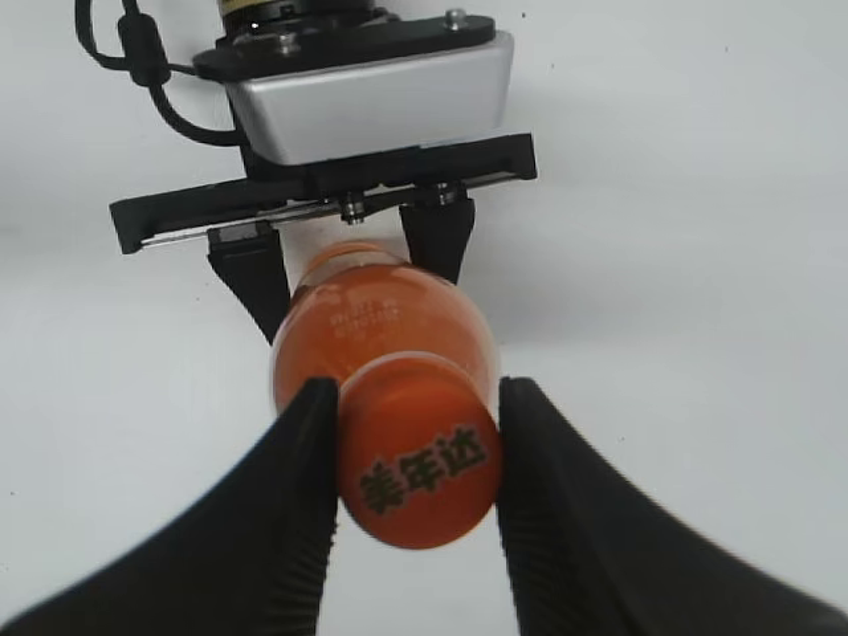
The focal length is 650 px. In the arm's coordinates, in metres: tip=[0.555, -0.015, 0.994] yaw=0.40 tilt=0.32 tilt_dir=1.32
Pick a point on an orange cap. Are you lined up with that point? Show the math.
Orange cap: pixel (416, 463)
Spot straight below the gripper: (421, 430)
Offset right in the image ≈ -0.004 m
Offset up in the image ≈ -0.001 m
Image right, in the arm's axes = (cos(yaw), sin(yaw)) = (cos(0.40), sin(0.40)) = (0.921, 0.389)
Image up, in the arm's axes = (-sin(yaw), cos(yaw)) = (-0.389, 0.921)
Move = offset right × image right + offset up × image up = -0.004 × (0.921, 0.389) + (-0.001) × (-0.389, 0.921) = (-0.003, -0.002) m
Goal = tip + move = (0.555, -0.015) + (-0.003, -0.002) = (0.552, -0.017) m
Distance to move = √((-0.003)² + (-0.002)²) = 0.004 m
Lined up (within 0.02 m)? 0.004 < 0.02, so yes
